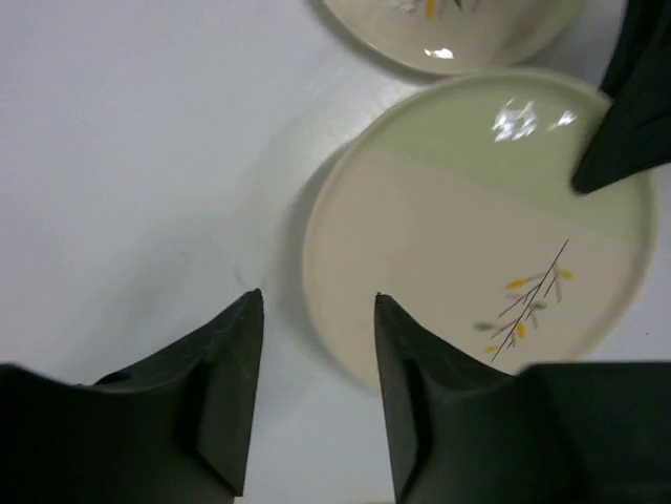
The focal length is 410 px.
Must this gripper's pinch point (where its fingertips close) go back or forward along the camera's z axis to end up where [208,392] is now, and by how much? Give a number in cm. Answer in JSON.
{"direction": "back", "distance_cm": 6.5}

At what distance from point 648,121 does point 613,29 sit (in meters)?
0.13

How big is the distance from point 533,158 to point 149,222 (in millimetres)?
233

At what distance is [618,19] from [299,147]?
0.24 meters

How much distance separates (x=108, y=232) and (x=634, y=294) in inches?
12.93

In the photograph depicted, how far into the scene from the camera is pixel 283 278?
0.27 metres

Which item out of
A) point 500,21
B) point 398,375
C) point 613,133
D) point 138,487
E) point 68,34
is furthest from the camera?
point 500,21

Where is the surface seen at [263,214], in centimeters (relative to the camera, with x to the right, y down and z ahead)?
(-4.9, -2.4, 26.5)

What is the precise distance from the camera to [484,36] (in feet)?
0.90

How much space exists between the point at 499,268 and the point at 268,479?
0.692 feet

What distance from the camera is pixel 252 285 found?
0.878 feet

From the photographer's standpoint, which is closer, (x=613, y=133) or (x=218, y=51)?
(x=613, y=133)

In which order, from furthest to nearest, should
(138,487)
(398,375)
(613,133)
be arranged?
(613,133)
(398,375)
(138,487)

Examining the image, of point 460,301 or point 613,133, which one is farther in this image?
point 460,301

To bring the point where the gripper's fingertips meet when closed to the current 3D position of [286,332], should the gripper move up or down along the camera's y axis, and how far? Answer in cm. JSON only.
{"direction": "down", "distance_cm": 3.5}

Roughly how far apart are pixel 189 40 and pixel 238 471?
243 millimetres

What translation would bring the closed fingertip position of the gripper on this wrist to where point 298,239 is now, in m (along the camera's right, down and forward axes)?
(-0.020, -0.027, 0.120)

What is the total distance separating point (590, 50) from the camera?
28.5 centimetres

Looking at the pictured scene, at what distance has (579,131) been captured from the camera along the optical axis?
224 mm

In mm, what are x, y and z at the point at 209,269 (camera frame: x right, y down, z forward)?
(-83, 11, 263)

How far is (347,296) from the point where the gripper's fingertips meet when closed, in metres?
0.11

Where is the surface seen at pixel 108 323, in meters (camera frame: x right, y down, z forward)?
(-0.145, 0.045, 0.257)

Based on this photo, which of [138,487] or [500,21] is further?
[500,21]

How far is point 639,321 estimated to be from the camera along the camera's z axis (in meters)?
0.31

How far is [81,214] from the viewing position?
0.25 metres

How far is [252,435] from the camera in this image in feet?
0.91

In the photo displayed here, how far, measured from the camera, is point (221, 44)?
252 millimetres
